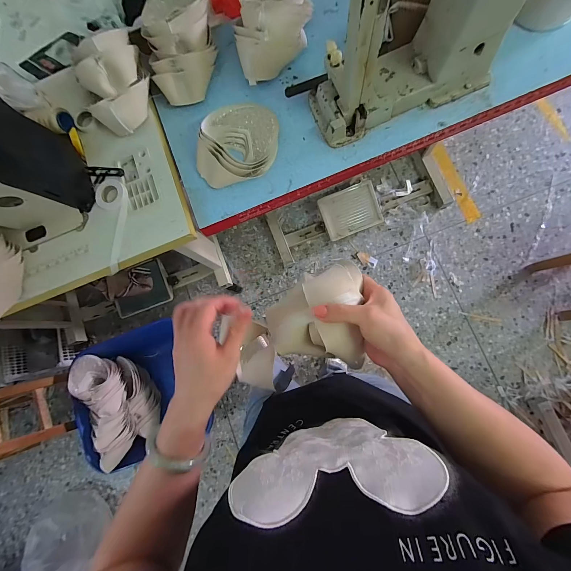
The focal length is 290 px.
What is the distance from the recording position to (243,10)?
644 millimetres

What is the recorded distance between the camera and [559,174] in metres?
1.316

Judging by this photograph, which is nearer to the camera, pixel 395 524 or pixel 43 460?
pixel 395 524

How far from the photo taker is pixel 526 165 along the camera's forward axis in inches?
52.62

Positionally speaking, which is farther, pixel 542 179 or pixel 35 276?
pixel 542 179

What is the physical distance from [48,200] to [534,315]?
5.710 feet

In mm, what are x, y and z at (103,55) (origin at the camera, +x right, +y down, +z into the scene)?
(-388, -491, 616)

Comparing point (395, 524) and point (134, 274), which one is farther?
point (134, 274)

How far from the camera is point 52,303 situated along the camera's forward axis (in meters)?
1.297

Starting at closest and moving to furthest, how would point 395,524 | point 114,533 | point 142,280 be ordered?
1. point 395,524
2. point 114,533
3. point 142,280

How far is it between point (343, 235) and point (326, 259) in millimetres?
135

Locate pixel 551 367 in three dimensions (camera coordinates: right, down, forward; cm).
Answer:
(112.8, 34.8, 122.1)

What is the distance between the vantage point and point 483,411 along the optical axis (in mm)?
300

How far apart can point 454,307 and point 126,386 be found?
1521mm

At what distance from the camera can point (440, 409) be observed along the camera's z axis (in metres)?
0.311

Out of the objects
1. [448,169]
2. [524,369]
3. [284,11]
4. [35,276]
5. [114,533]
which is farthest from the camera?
[448,169]

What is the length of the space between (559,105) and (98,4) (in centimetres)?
185.1

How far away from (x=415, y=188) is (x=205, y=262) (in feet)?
3.346

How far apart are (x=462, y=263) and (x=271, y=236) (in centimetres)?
89.1

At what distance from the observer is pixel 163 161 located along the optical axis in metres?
0.671

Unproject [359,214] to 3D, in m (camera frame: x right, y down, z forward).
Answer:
(0.342, -0.327, 1.332)

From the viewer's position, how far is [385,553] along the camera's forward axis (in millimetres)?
171

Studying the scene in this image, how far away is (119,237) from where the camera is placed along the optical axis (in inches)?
25.66
